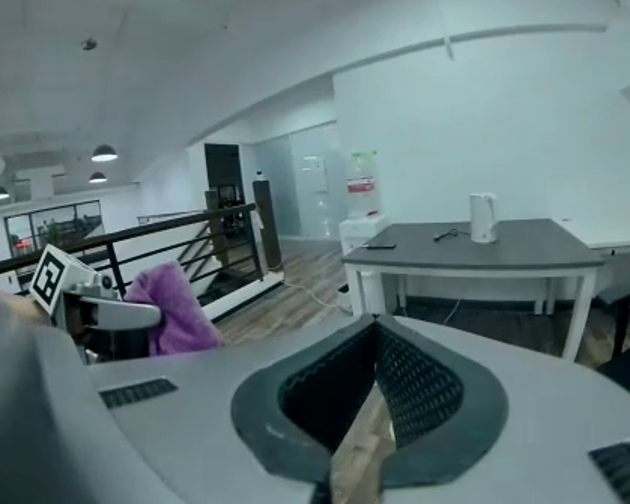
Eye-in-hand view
Determine whether the spot at pixel (301, 74) is located at a distance greater than 90 cm from the camera. Format: JSON
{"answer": true}
What's the distance to the spot at pixel (552, 57) from the camera position in cm? Format: JSON
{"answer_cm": 59}
i need the depth for the spot at pixel (322, 255)
Use cm. Format: JSON
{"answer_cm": 397}
what depth is the spot at pixel (394, 279) at
Use cm. Format: JSON
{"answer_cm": 184}
Estimate how far from the lens the spot at pixel (432, 197) is. Use cm. Format: JSON
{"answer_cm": 148}
